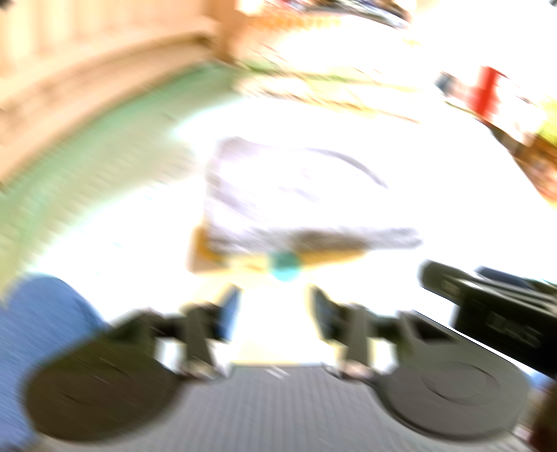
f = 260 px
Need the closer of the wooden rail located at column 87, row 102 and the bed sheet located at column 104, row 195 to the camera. bed sheet
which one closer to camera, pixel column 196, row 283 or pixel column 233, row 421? pixel column 233, row 421
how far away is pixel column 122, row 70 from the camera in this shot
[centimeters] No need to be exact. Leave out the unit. 60
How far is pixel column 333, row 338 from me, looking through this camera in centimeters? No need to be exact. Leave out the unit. 10
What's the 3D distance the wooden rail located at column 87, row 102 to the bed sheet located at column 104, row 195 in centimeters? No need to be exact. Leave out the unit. 41
